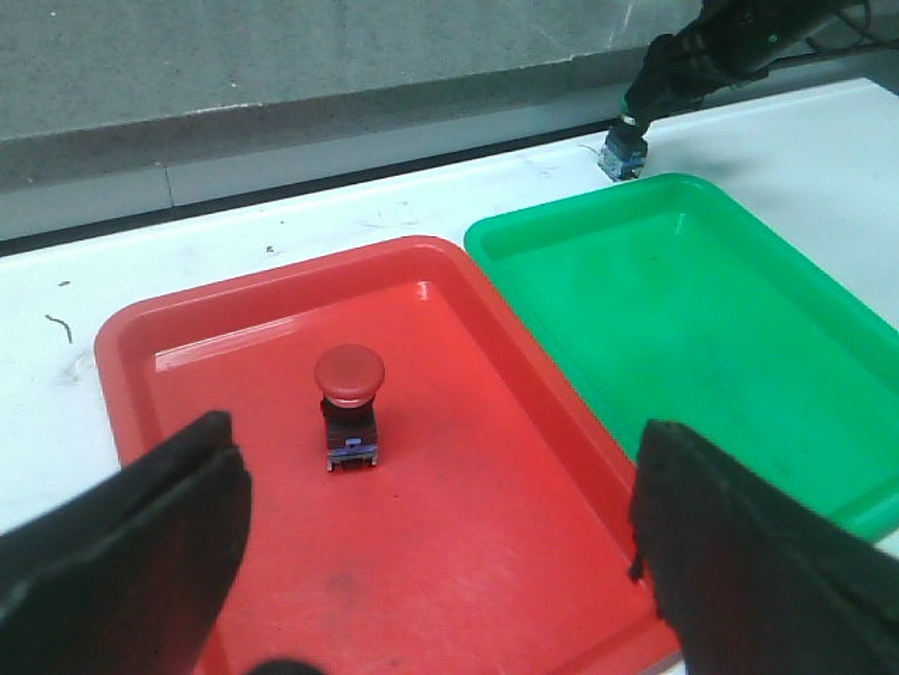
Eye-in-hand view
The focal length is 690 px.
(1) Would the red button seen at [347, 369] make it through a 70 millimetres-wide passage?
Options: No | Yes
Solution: Yes
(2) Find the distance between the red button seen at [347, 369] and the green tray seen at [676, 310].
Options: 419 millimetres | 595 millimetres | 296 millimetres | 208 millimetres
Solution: 296 millimetres
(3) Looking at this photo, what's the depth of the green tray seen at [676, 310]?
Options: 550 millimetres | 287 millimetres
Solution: 550 millimetres
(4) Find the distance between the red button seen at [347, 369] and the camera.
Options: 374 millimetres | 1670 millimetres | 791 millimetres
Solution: 374 millimetres
